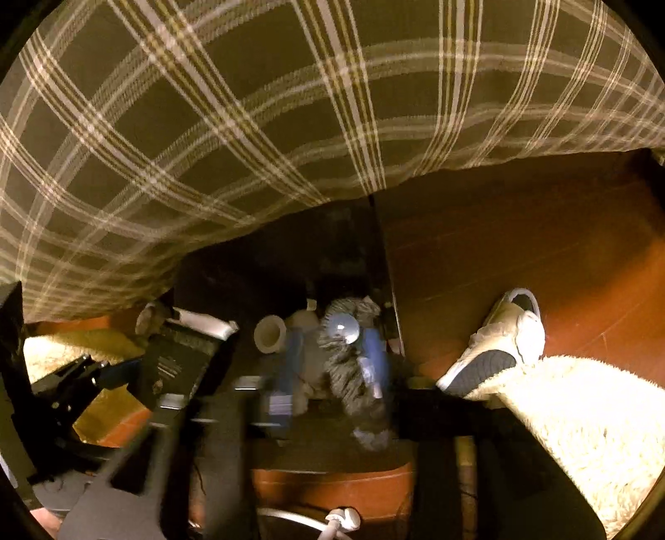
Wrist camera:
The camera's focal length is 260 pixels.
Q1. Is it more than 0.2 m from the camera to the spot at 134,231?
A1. No

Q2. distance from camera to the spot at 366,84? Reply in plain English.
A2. Roughly 0.066 m.

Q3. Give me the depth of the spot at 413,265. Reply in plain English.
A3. Maybe 0.377 m.

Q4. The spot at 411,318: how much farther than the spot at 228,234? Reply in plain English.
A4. Close to 0.196 m.

